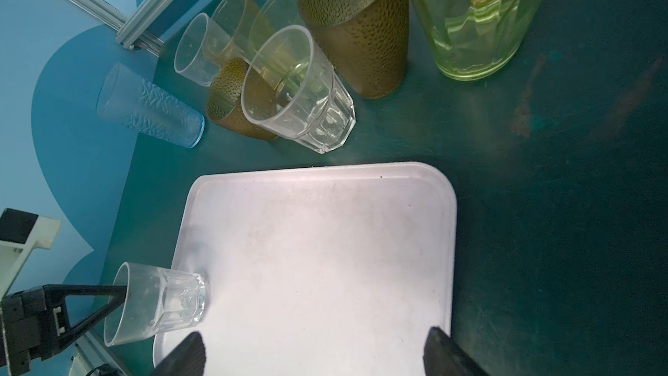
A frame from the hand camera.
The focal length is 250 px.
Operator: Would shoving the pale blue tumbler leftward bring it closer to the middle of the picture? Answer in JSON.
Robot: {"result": "no"}
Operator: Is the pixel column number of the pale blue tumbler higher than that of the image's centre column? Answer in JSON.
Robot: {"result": "no"}
